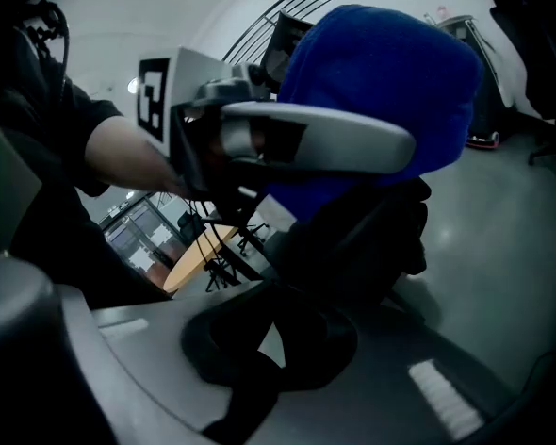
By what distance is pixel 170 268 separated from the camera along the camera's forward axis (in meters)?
3.37

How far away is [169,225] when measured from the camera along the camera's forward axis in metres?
3.66

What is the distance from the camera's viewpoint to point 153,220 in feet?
10.96

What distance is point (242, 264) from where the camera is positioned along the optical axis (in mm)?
874

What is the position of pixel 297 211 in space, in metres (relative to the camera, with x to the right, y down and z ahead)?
(0.015, -0.008, 0.108)

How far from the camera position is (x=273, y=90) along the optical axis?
45.2 centimetres

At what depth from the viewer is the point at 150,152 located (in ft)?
0.32

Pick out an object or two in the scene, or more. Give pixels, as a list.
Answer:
- dark armrest [351, 243]

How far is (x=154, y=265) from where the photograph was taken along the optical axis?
3.07 meters

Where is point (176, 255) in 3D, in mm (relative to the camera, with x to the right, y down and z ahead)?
(-2934, 1023, 3596)

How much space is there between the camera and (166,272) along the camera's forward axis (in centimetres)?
325.4
